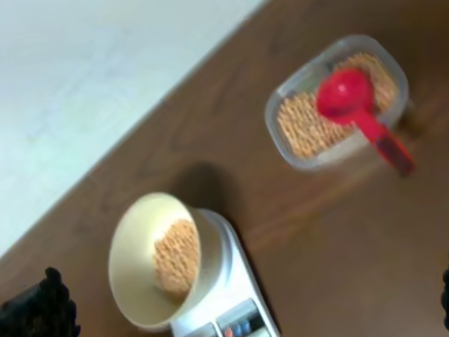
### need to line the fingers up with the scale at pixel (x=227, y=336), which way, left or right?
left

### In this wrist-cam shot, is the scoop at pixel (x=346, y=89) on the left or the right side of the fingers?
right

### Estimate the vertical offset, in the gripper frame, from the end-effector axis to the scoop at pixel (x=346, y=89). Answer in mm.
down by 36 millimetres

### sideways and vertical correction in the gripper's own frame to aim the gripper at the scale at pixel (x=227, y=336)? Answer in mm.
left by 25 millimetres and down by 343 millimetres

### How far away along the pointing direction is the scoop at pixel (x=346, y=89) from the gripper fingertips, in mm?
355 millimetres

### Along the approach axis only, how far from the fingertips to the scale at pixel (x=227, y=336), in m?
0.279 metres

